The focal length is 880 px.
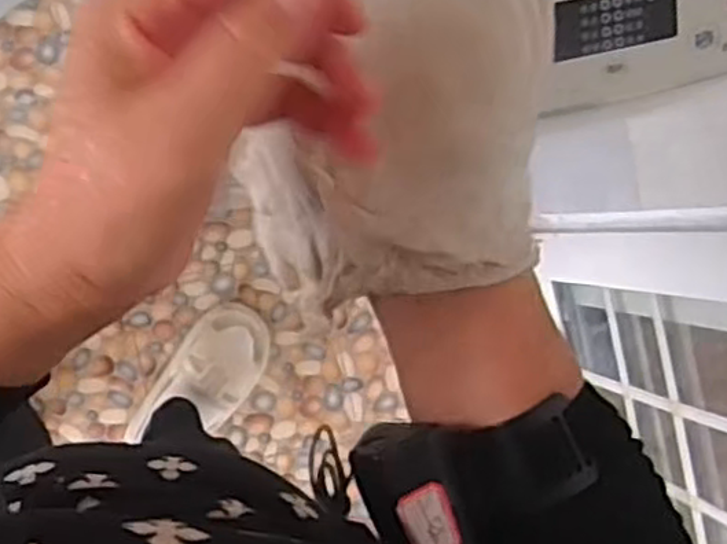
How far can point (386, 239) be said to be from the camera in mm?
336

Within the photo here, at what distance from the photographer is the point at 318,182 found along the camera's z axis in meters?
0.336

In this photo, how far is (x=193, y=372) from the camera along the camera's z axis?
1.258 m

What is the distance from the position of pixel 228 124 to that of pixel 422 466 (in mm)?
155

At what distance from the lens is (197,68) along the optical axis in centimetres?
23.4

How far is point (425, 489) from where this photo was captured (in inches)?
12.81

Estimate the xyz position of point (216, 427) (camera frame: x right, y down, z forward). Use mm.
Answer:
(-226, 236, 1328)

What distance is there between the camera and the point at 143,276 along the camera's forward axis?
0.263 meters

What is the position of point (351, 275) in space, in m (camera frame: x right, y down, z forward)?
(-0.006, 0.001, 0.352)

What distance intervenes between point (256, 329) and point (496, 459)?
3.345 ft

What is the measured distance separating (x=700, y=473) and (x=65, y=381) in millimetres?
898

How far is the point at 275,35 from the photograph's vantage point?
0.238 metres

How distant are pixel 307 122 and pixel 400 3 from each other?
6.3 centimetres

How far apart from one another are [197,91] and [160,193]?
2.9 centimetres

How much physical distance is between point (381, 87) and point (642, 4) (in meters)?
0.274

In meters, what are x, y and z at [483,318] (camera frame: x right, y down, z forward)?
(0.045, 0.017, 0.341)

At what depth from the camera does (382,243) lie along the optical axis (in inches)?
13.31

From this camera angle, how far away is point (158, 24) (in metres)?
0.243
